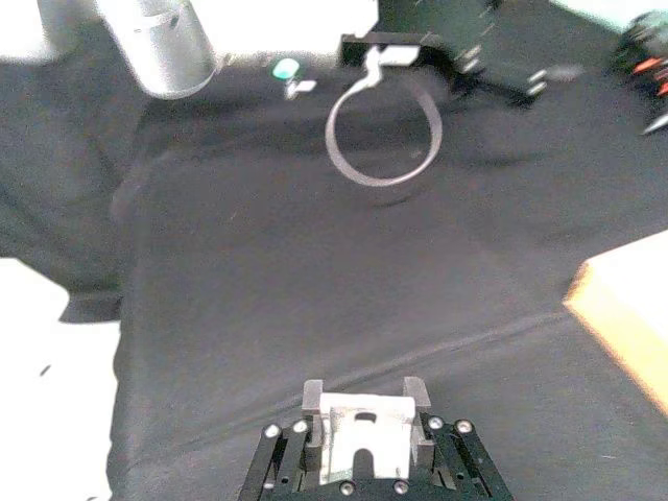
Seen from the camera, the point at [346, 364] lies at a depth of 23.5cm.
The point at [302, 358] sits 23.9cm from the camera.
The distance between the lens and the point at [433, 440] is 13.1cm.
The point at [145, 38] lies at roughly 24.7cm from the camera.
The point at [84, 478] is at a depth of 88.7cm.
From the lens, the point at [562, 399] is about 21.5cm away.
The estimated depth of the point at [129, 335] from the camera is 26.0cm.
